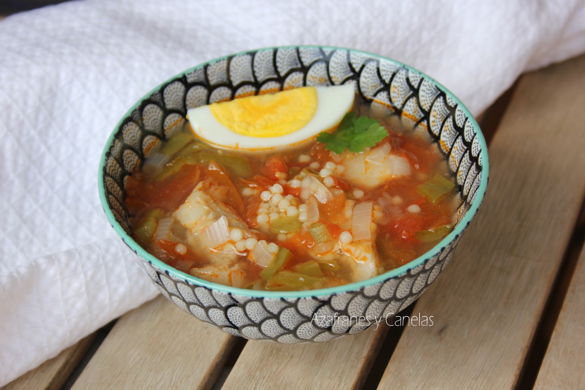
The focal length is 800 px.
Next, the distance between the sliced onion at (362, 221) and the hard-boiled egg wedge at (272, 118). Give it in inches. No need to be exact. -> ~2 in
What's the overall length of the green herb garnish? Give it in inches. No need to be exact. -> ~1 in
The length of the hard-boiled egg wedge is what? Give it in inches. No need to be exact. -> ~2 in
